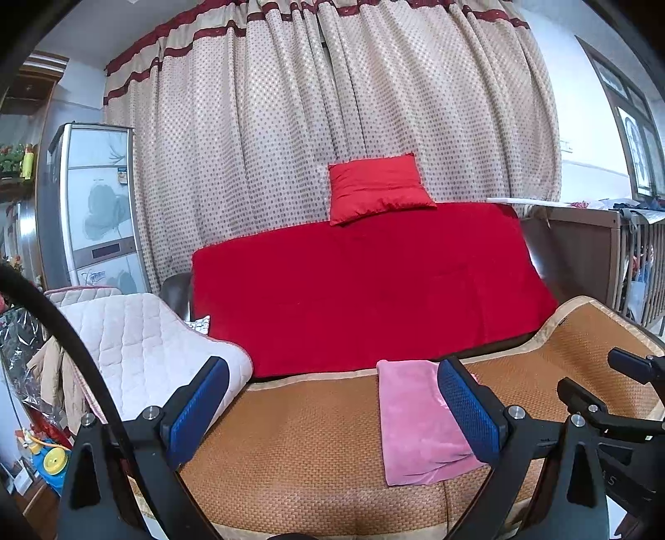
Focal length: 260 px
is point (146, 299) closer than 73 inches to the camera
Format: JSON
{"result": true}
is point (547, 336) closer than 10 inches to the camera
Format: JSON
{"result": false}
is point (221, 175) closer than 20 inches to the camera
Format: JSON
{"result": false}
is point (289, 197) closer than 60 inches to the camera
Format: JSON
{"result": true}
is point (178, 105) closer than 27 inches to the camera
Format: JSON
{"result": false}
